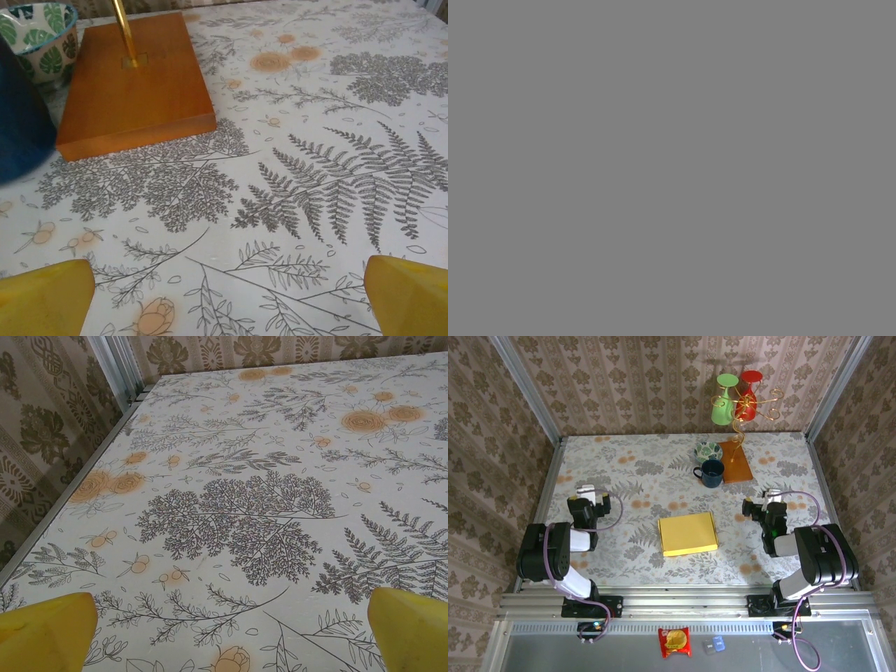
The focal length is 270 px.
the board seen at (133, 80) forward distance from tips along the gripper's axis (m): 0.185
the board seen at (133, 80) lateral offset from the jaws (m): left 0.083
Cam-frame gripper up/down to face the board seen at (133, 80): up
